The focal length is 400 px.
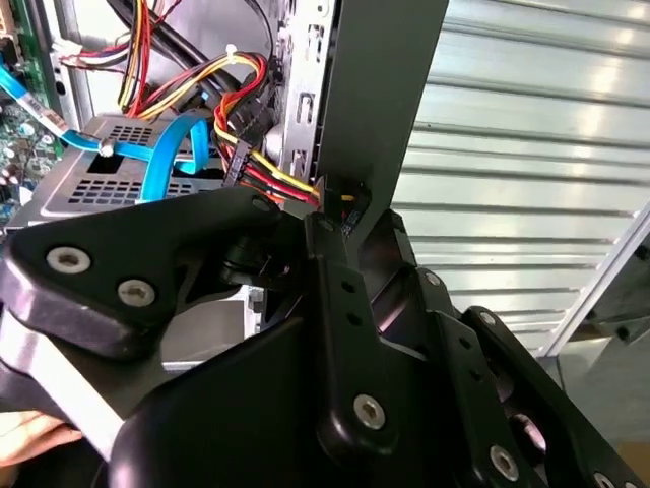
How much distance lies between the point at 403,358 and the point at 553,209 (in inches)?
16.65

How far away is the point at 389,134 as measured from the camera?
157mm

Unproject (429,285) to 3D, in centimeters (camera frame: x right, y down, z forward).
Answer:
(3.1, 1.3, 11.8)

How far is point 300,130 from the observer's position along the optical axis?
0.509ft

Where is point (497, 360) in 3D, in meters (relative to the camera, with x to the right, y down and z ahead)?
(0.047, 0.032, 0.108)

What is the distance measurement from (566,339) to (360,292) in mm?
636

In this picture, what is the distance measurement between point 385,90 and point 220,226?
86 millimetres

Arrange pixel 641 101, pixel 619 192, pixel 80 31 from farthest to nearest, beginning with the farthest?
pixel 619 192 → pixel 641 101 → pixel 80 31

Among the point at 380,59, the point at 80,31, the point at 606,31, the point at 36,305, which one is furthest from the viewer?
the point at 606,31

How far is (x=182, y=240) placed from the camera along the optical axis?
0.279 ft

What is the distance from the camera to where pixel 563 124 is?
37.2cm

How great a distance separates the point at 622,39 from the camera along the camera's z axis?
0.329 m

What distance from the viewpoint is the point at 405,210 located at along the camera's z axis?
404mm

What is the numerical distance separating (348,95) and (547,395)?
0.368 feet

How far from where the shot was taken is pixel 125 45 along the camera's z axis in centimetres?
24.0

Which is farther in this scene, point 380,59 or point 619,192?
point 619,192

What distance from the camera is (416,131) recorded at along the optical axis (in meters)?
0.354

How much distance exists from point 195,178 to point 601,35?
0.340 meters

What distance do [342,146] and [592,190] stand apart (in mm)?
395

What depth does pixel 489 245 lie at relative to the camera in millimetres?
453

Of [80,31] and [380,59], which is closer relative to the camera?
[380,59]

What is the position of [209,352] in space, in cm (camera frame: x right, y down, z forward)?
(-6.6, 6.4, 23.3)
